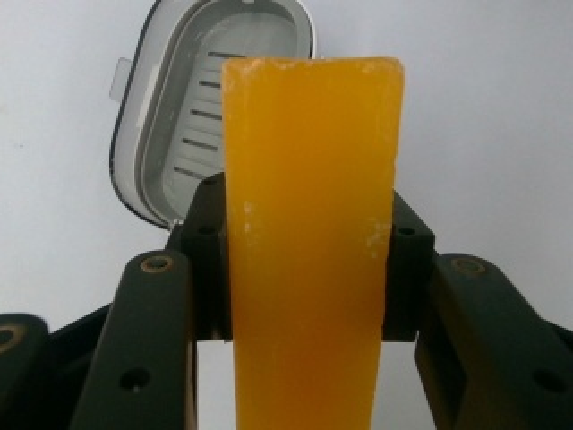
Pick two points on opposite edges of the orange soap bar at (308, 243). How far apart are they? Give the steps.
Actual size ~ 3.3 cm
Edges: (230, 243), (389, 243)
Size in pixels = 389 - 230 = 159 px
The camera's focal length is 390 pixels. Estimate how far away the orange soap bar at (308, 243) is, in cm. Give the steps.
Depth = focal length * actual size / size in pixels = 390 * 3.3 / 159 = 8.1 cm
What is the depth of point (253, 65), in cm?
7.0
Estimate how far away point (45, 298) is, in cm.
26.6
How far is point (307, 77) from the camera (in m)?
0.070
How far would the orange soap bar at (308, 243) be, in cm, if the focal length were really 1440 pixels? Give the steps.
Depth = focal length * actual size / size in pixels = 1440 * 3.3 / 159 = 29.9 cm
